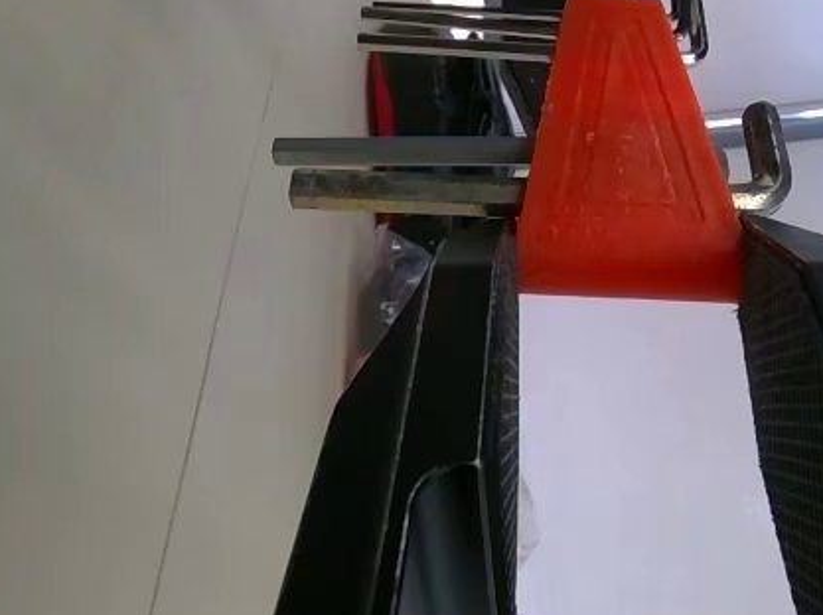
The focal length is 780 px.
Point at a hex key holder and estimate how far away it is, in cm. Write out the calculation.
Position in the image: (630, 152)
Endpoints: (533, 143), (716, 150)
Apparent size = sqrt((716 - 533)**2 + (150 - 143)**2) = 183 px
Actual size ~ 2.4 cm
Depth = focal length * actual size / apparent size = 780 * 2.4 / 183 = 10.2 cm
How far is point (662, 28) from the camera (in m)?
0.120
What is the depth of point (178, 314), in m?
0.305
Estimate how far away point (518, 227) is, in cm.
9.7
